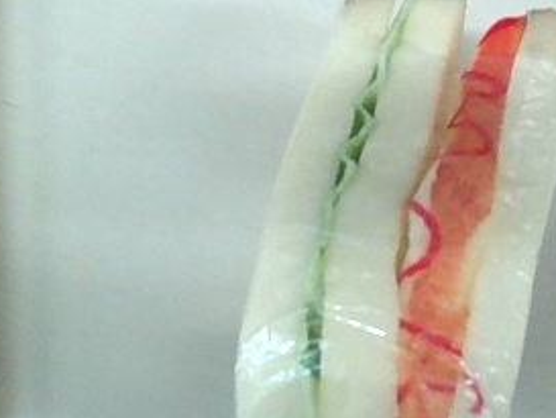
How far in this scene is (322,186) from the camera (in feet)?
0.42

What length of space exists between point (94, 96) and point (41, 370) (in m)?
0.10

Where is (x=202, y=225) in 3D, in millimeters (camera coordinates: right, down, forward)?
(-23, 5, 259)

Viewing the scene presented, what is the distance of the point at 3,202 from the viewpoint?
0.27 metres

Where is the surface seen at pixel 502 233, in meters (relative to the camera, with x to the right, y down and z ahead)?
(0.035, 0.004, 0.118)

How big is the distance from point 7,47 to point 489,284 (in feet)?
0.62

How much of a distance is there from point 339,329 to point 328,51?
0.05 m

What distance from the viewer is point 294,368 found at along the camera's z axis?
11.5cm

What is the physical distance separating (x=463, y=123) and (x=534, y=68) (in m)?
0.02

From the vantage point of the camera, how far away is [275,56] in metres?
0.24

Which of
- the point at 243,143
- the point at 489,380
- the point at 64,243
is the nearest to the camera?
the point at 489,380

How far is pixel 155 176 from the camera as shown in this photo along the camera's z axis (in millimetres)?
258

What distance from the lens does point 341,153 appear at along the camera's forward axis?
12.9 cm

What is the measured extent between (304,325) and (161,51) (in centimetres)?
14.9

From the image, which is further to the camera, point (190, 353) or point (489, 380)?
point (190, 353)

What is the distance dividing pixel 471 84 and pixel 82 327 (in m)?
0.18

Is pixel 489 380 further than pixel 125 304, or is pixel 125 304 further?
pixel 125 304

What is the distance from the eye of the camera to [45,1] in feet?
0.82

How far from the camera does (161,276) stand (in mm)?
267

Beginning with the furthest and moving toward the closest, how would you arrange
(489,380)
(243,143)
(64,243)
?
(64,243) > (243,143) > (489,380)

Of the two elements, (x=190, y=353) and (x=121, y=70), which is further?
(x=190, y=353)

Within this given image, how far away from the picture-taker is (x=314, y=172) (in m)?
0.13

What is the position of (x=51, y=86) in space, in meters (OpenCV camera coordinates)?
(-0.067, -0.037, 0.256)
